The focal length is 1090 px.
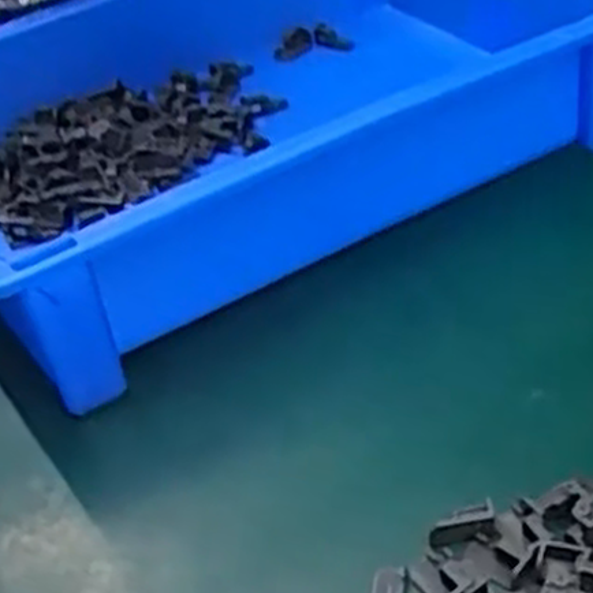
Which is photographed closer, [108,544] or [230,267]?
[108,544]

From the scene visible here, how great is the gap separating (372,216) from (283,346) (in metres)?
0.069

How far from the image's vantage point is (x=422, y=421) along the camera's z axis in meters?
0.399

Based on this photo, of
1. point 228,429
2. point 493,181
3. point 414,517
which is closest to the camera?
point 414,517

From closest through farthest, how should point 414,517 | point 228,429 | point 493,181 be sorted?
point 414,517
point 228,429
point 493,181

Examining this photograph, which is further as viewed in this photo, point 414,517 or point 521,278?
point 521,278

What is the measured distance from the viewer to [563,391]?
0.390 meters

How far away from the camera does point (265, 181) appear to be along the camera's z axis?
0.417 meters

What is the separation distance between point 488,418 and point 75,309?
15.0 centimetres

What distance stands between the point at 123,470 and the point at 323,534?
3.12 inches

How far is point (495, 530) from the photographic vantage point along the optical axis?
13.18 inches

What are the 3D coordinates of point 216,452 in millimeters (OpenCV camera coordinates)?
(-29, 58, 401)

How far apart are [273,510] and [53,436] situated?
0.090 meters

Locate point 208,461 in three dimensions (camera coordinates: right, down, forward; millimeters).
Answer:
(-32, 61, 400)

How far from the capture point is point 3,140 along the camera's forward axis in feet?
1.722

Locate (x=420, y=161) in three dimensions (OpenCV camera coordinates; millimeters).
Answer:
(51, -55, 455)

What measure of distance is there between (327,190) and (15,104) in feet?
0.565

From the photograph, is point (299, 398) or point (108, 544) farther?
point (299, 398)

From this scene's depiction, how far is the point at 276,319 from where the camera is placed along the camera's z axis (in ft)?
1.441

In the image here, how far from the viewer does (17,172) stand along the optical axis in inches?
19.81

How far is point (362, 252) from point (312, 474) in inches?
4.33

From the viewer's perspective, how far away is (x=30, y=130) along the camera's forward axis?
52.2 cm

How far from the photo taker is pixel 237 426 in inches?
16.13
